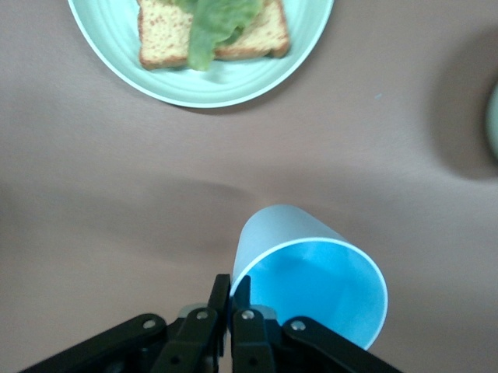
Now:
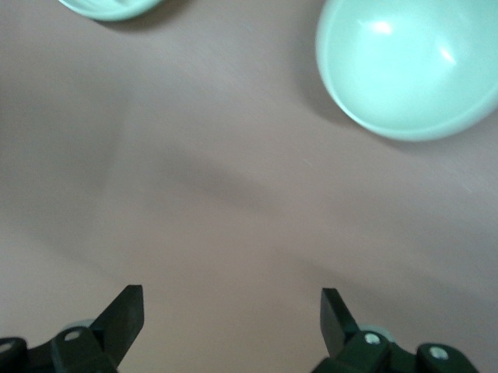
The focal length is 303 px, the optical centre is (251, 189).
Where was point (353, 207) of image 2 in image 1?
out of view
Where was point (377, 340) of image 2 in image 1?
on the gripper
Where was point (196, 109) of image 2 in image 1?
[324, 191]
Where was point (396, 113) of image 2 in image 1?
out of view
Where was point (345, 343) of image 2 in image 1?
on the gripper
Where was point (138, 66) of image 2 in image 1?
[242, 152]
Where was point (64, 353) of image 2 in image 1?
on the gripper
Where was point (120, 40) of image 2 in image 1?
[214, 124]
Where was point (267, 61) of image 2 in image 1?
[400, 128]
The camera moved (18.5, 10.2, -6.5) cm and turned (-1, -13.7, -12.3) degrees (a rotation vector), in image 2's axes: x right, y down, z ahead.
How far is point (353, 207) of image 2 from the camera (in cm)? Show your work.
In image 1: out of view, so can't triangulate
Depth by eye ≈ 29.4 cm
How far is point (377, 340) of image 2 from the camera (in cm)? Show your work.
In image 1: it moves with the camera, so can't triangulate
Depth by eye ≈ 10.2 cm
